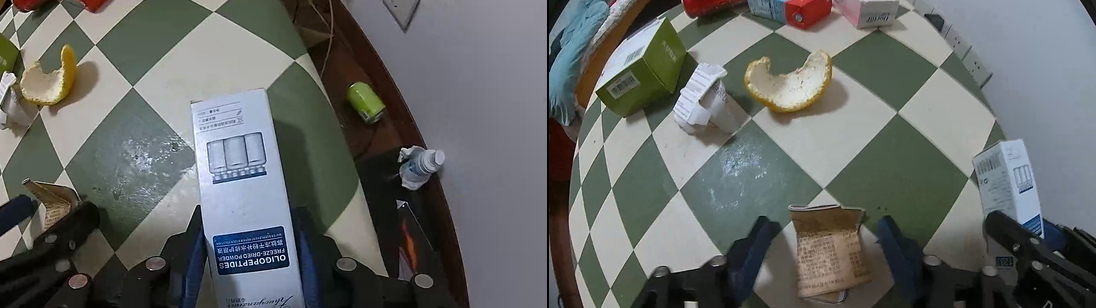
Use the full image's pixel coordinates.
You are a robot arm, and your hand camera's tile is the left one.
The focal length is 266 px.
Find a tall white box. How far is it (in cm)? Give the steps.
Pixel: (252, 215)
Opposite edges: (208, 245), (294, 231)
Apparent size = √((294 - 208)² + (245 - 231)²) = 87 px
True size ≈ 3.2 cm
Depth = focal length × true size / apparent size = 266 × 3.2 / 87 = 9.8 cm
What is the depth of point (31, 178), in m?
0.162
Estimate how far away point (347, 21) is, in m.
0.596
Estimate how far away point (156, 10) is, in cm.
18.9
